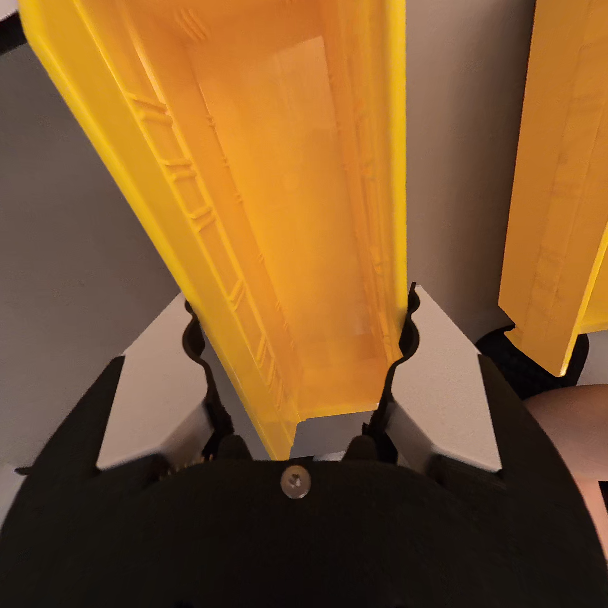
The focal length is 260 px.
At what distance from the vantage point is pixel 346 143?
15.3 centimetres

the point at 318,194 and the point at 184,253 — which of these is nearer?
the point at 184,253

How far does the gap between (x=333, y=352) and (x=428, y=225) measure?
6.01 inches

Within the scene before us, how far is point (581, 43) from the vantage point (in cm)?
14.0

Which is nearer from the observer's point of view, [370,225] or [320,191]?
[370,225]

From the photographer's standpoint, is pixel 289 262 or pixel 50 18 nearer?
pixel 50 18

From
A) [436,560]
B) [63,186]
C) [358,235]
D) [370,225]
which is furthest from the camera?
[63,186]

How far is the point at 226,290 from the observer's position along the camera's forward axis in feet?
0.465

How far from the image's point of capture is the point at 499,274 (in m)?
0.267

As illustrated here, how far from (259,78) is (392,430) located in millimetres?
196

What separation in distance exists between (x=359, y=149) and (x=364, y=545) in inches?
6.03

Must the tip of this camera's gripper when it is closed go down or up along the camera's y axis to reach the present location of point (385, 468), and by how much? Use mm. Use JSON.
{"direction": "down", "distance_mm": 48}

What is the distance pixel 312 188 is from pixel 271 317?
0.101 meters

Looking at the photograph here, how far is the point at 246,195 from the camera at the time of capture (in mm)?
186

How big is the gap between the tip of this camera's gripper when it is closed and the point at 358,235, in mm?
58

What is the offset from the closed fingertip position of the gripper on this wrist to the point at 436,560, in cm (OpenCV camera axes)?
(2.2, 5.5, -11.2)

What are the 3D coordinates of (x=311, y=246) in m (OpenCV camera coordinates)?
(0.006, -0.046, 0.205)

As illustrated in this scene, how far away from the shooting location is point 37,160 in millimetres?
226

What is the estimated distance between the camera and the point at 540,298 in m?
0.208

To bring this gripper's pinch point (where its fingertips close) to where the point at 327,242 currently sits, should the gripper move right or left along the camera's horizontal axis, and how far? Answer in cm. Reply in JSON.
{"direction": "right", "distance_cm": 2.0}

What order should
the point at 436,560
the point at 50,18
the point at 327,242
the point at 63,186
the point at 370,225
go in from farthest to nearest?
the point at 63,186 → the point at 327,242 → the point at 370,225 → the point at 50,18 → the point at 436,560

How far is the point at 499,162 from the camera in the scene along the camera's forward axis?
0.216 meters

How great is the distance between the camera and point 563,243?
175mm

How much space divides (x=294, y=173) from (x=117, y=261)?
220 mm

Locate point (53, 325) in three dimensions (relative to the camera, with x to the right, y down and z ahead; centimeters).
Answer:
(-31.4, 2.7, 32.0)

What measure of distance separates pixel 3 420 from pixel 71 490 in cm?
60.7

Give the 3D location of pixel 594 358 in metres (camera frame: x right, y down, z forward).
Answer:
(0.363, 0.069, 0.319)
